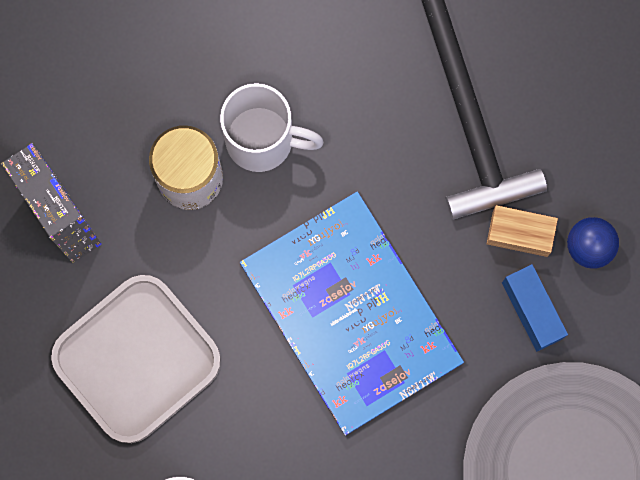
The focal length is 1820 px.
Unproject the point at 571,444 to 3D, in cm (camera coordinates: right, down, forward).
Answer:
(27.6, 22.5, 200.2)

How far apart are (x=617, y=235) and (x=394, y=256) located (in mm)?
246

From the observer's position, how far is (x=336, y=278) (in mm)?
2018

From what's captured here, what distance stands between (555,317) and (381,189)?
0.24 meters

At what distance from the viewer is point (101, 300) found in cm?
203.0

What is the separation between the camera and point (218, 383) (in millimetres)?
2016

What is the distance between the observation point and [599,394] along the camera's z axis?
2.00m

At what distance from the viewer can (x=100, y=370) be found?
2014mm

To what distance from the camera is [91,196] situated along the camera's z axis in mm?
2049

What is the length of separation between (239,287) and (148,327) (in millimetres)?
110

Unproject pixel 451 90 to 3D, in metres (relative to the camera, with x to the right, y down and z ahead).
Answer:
(0.148, -0.168, 2.053)

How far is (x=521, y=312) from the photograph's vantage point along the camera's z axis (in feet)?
6.55

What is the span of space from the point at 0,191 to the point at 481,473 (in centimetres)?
62.1

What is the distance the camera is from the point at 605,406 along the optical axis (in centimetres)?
200.4
